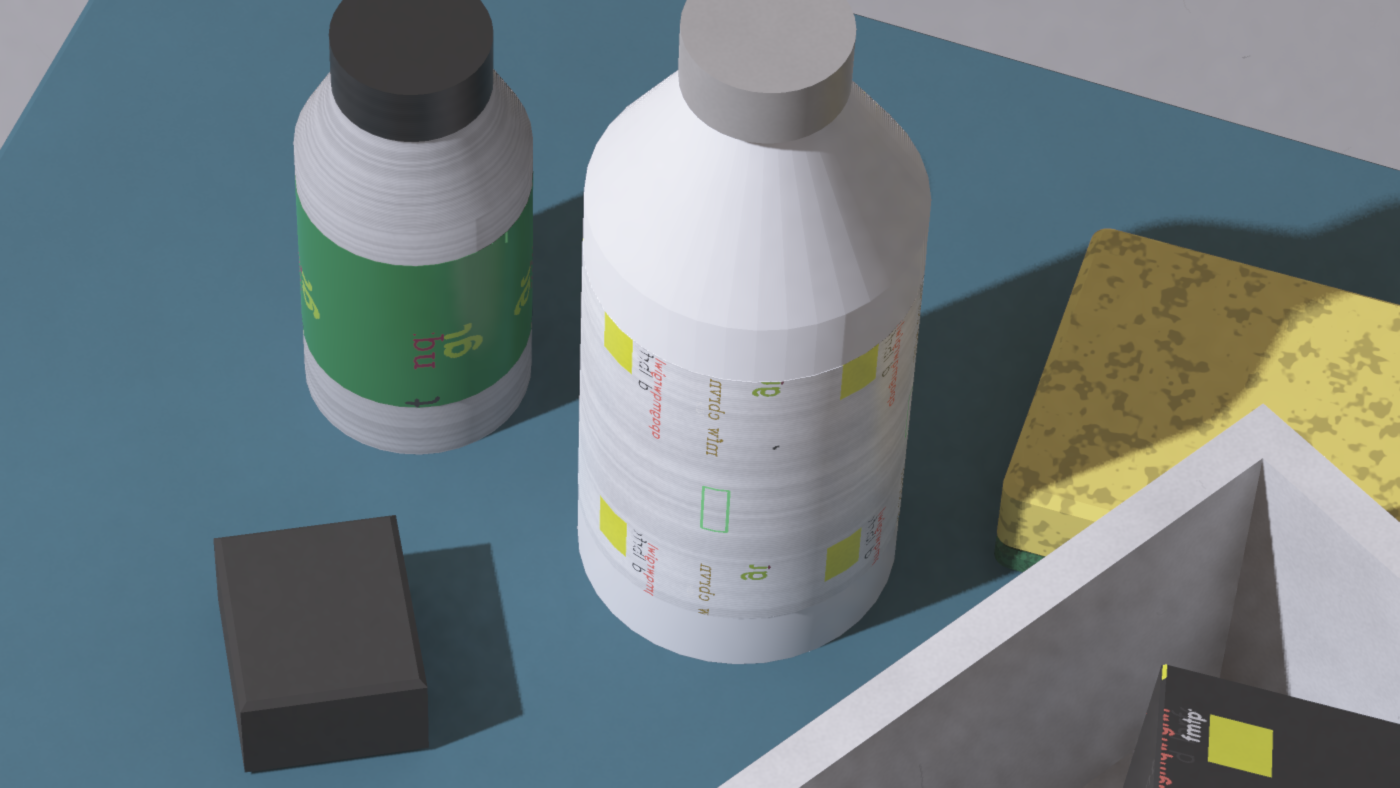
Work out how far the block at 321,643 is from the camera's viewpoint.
0.931 m
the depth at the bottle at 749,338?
0.880 m
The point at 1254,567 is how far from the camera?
0.920 m
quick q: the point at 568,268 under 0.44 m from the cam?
no
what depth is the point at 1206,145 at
1.041 m
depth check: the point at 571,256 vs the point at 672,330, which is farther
the point at 571,256
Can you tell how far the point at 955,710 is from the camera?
0.876 m
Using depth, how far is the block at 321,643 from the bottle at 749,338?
0.108 m
